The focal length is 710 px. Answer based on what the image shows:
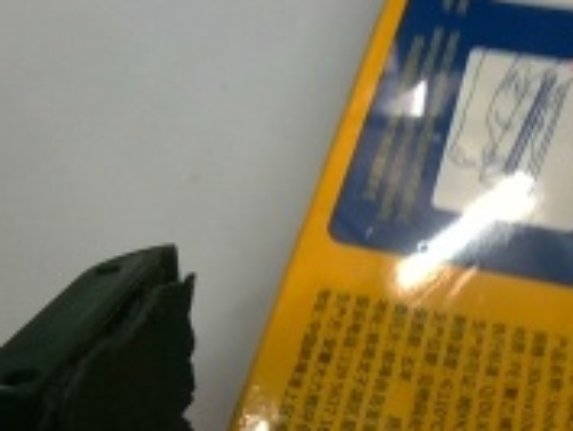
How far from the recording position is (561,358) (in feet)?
0.370

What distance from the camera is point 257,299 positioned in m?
0.164

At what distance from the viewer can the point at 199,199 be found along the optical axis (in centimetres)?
18.3

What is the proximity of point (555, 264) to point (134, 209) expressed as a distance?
10.6 centimetres

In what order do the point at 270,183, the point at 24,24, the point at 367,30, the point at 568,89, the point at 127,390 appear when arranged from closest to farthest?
1. the point at 127,390
2. the point at 568,89
3. the point at 270,183
4. the point at 367,30
5. the point at 24,24

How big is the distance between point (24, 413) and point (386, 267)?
0.248 ft

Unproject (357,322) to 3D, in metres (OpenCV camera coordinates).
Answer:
(0.013, 0.019, 0.122)

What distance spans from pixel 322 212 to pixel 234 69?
8.6 cm

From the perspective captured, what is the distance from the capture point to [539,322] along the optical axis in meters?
0.117

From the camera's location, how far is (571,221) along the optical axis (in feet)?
0.419

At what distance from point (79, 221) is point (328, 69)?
0.080 metres

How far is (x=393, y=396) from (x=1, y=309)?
0.334 ft

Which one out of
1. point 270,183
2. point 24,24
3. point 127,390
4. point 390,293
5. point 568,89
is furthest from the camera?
point 24,24

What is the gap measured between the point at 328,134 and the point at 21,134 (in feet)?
0.278

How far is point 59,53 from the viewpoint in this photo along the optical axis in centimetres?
22.3

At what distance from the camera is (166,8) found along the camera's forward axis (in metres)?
0.230

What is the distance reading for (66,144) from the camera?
201 millimetres

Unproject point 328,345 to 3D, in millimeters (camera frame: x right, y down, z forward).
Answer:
(8, 22, 121)

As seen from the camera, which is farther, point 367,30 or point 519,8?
point 367,30

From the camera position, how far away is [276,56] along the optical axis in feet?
0.691

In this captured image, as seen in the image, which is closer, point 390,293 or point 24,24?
point 390,293

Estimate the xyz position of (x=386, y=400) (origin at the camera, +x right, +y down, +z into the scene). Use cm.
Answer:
(1.7, 3.1, 11.3)

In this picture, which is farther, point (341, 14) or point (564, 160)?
point (341, 14)
